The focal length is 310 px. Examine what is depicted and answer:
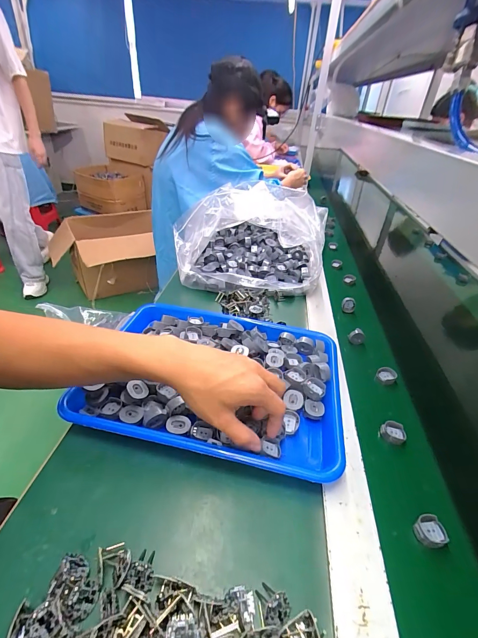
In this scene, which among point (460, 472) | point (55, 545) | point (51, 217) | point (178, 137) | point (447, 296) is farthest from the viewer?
point (51, 217)

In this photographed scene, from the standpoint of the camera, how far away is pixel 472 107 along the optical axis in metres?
1.537

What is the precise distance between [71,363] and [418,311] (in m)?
1.681

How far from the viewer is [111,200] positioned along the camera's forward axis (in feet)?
7.297

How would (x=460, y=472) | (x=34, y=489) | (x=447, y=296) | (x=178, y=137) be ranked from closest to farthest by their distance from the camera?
1. (x=34, y=489)
2. (x=460, y=472)
3. (x=178, y=137)
4. (x=447, y=296)

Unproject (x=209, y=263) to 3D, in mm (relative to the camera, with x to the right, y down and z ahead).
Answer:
(-63, -119, 656)

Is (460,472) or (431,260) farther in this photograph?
(431,260)

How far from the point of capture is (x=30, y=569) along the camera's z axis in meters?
0.256

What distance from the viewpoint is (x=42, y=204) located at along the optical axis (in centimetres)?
234.6

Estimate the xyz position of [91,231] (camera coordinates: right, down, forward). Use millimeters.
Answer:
(-894, -531, 1846)

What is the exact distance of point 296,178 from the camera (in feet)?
4.156

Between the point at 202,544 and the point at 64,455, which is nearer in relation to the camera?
the point at 202,544

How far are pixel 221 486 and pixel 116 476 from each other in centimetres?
11.1

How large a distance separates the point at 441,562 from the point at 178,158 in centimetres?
115.8

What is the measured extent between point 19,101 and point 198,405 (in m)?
1.739

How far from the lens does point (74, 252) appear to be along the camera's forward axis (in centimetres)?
163.6

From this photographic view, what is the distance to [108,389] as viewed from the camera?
394mm

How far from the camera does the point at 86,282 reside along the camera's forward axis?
5.959 feet

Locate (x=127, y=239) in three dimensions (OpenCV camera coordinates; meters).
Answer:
(-0.643, -0.460, 1.763)

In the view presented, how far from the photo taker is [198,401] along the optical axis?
0.296 m

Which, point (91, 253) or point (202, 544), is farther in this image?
point (91, 253)

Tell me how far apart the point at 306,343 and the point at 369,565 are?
278mm

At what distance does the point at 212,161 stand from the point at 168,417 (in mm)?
906
